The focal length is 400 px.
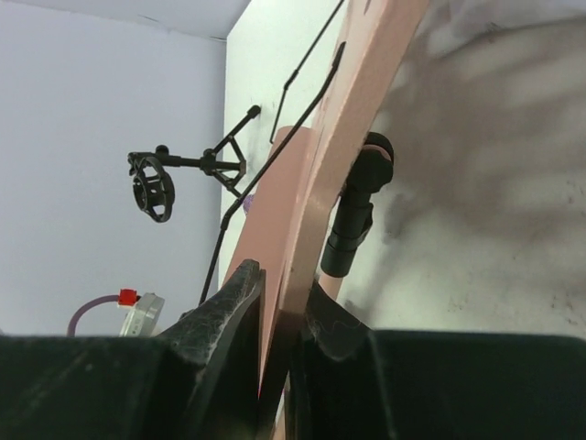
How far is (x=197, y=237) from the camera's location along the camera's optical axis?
2.953 ft

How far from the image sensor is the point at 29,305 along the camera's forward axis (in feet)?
2.504

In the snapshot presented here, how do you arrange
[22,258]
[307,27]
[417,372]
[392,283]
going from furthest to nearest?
[22,258]
[307,27]
[392,283]
[417,372]

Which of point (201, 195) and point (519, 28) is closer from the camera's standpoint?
point (519, 28)

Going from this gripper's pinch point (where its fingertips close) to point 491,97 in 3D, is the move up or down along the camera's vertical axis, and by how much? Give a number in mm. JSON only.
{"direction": "up", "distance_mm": 95}

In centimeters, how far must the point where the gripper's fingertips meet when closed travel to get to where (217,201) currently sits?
78.8

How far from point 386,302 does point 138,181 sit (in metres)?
0.399

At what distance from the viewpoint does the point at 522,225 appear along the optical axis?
0.232 m

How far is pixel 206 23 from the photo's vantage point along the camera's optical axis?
82.9cm

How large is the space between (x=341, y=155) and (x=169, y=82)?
88.3cm

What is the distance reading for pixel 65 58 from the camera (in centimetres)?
77.6

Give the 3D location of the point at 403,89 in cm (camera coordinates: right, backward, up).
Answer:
(9.1, -33.1, 10.8)

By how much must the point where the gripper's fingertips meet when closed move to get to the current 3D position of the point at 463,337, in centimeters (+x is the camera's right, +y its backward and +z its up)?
(2.2, 11.5, 0.8)

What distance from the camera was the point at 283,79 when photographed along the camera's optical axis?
1.868 ft

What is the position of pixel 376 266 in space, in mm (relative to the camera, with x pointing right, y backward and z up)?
(74, -356, -41)

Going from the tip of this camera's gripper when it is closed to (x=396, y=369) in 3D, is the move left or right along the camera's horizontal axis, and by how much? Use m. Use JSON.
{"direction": "right", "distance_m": 0.016}

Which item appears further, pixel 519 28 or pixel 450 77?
pixel 450 77

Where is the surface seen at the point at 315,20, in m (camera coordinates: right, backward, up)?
(0.027, -0.480, 0.241)

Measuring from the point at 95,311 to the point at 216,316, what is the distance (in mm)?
843

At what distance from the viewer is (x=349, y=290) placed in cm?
39.7

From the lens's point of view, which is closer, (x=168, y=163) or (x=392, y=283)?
(x=392, y=283)

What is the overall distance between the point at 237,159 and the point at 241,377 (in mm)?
673

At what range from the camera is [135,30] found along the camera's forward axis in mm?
830

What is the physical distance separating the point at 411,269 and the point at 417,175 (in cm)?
7.4

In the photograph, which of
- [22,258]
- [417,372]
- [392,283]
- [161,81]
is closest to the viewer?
[417,372]

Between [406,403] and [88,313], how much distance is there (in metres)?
0.909

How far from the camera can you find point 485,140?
0.256 meters
